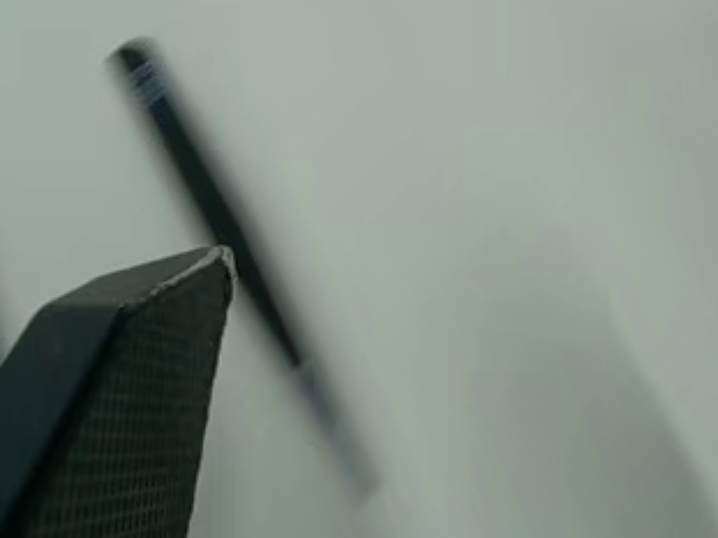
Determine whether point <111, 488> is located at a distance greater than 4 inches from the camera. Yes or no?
No.
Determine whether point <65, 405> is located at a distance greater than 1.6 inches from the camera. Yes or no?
Yes.
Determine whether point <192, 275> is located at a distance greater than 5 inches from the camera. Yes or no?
No.
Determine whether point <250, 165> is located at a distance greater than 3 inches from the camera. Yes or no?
Yes.
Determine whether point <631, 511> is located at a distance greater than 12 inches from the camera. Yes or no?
No.
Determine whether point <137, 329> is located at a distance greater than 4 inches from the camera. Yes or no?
No.
